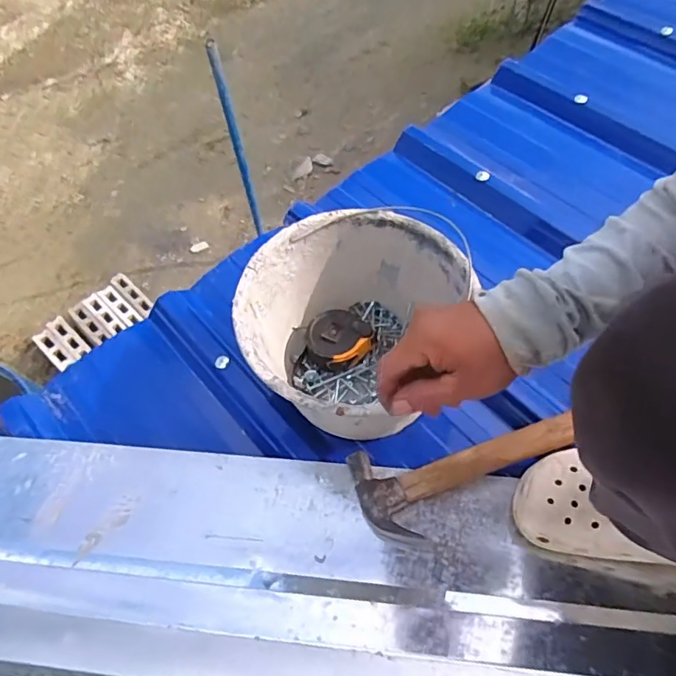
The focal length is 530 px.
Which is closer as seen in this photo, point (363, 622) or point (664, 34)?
point (363, 622)

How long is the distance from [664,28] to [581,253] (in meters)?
0.90

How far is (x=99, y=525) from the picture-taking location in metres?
0.61

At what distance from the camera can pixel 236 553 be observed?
58.0cm

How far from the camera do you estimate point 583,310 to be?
371mm

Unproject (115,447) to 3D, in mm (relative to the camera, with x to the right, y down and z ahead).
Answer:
(-275, 135, 651)

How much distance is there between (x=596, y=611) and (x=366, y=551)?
0.23 metres

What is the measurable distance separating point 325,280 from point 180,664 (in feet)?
1.48

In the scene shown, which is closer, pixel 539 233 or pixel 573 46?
pixel 539 233

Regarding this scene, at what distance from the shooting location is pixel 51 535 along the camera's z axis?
1.972 feet

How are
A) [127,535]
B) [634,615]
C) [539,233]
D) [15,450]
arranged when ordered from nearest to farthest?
1. [634,615]
2. [127,535]
3. [15,450]
4. [539,233]

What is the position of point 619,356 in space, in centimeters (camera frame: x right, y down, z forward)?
(12.3, 0.8, 23.0)

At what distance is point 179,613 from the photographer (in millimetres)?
542

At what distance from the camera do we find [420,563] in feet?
1.85

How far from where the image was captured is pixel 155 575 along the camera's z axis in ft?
1.87

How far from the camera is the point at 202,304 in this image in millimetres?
785

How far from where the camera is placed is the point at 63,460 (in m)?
0.65

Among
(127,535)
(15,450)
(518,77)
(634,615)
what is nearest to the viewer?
(634,615)

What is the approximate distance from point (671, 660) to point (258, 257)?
562mm

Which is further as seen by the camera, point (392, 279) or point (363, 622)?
point (392, 279)

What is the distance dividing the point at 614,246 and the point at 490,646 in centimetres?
38.3

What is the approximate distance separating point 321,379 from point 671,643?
17.56 inches

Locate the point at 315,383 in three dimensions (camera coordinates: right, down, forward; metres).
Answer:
(-0.029, 0.058, 0.677)
